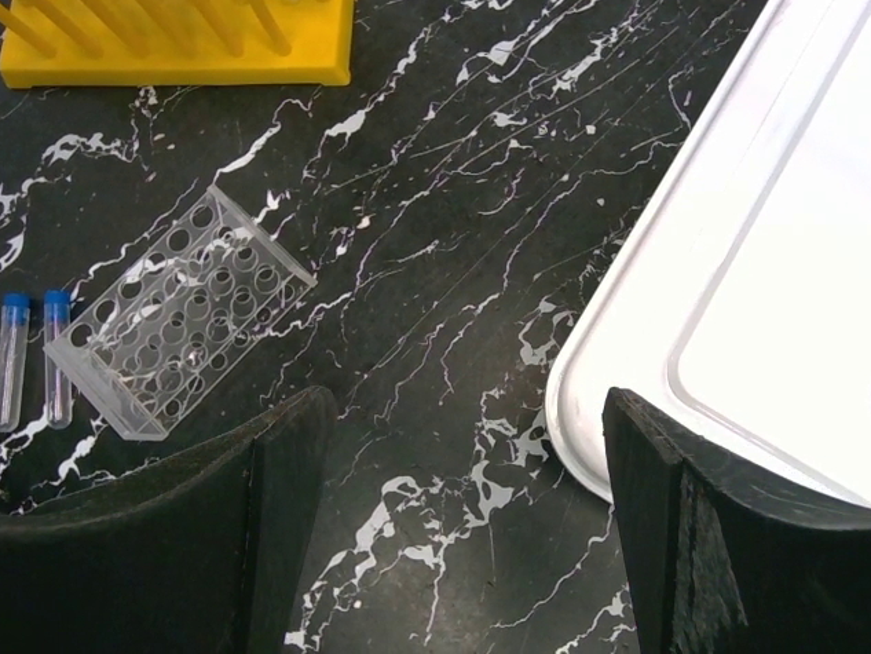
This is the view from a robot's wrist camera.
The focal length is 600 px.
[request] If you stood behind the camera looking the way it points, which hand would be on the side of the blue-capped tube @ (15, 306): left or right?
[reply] left
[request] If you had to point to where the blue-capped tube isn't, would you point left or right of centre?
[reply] right
